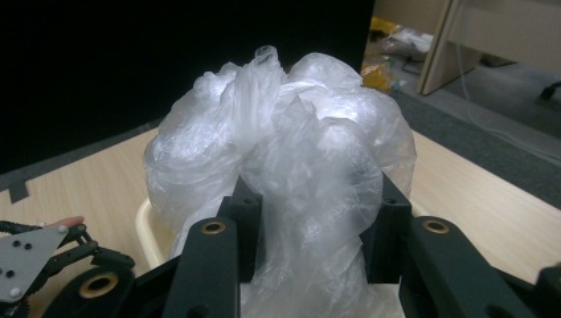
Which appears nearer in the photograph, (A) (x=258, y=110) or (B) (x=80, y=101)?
(A) (x=258, y=110)

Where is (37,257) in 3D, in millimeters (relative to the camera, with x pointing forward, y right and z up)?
(213, -181, -73)

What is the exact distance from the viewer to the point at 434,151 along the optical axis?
439 mm

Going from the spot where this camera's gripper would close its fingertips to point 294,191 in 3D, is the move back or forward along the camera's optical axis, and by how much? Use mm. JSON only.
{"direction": "back", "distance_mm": 30}

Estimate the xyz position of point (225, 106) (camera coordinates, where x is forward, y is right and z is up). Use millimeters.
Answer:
(125, -23, 23)

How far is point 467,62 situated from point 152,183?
2.19 meters

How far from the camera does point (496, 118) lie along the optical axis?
1.52 meters

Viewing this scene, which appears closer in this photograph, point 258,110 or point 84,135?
point 258,110

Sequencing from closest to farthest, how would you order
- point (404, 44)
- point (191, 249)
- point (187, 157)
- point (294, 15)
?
1. point (191, 249)
2. point (187, 157)
3. point (294, 15)
4. point (404, 44)

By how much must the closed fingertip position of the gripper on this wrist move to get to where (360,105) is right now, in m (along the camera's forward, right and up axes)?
(0.002, 0.023, 0.030)

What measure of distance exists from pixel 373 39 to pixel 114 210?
7.838 ft

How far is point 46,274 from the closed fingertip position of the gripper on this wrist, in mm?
282

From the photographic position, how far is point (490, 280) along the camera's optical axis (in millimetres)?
55

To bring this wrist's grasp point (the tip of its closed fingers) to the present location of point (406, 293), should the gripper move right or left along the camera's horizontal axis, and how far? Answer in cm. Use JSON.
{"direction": "right", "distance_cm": 2.4}

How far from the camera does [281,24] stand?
1.39 m

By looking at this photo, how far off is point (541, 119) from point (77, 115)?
2.17 metres

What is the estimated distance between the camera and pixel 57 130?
1.03 meters

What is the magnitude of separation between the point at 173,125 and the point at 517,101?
2.08m

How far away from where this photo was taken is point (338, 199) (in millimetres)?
80

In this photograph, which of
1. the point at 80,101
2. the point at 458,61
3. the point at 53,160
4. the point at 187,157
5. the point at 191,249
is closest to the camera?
the point at 191,249

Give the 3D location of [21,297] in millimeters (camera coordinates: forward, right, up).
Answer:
(199, -179, -95)

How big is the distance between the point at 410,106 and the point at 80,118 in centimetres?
160.3

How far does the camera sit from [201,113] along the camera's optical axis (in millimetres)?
129

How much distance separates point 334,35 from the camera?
1611 mm

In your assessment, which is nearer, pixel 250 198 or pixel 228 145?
pixel 250 198

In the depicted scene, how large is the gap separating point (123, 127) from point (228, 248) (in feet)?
4.18

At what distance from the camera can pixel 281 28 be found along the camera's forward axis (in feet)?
4.61
